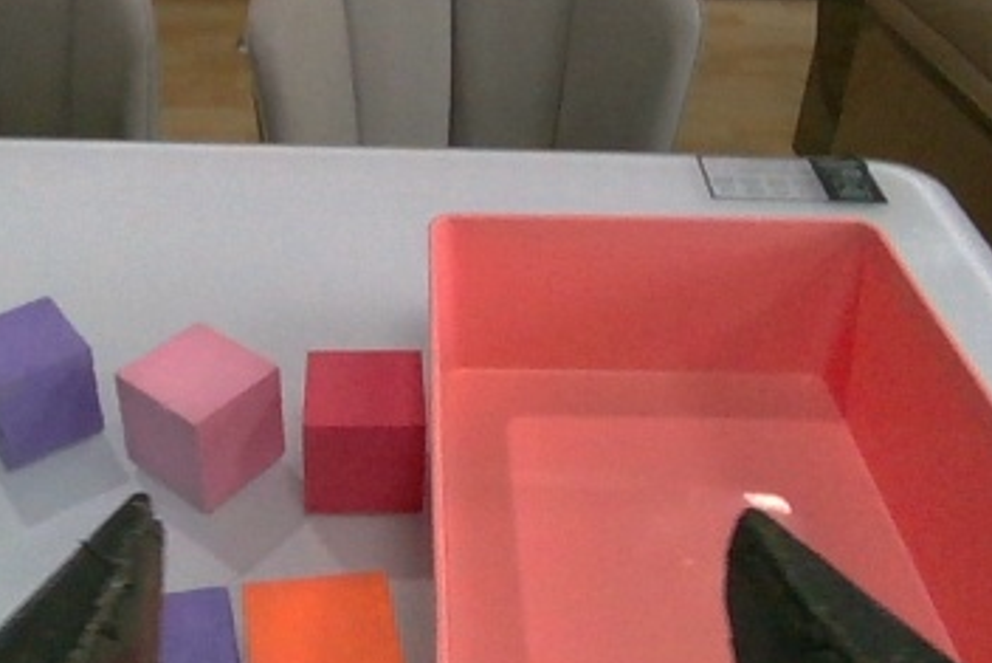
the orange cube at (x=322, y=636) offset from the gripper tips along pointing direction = 23.8 cm
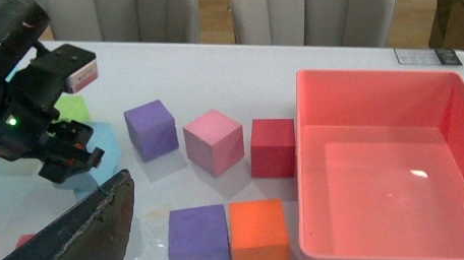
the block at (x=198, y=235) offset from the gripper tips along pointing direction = 21.9 cm
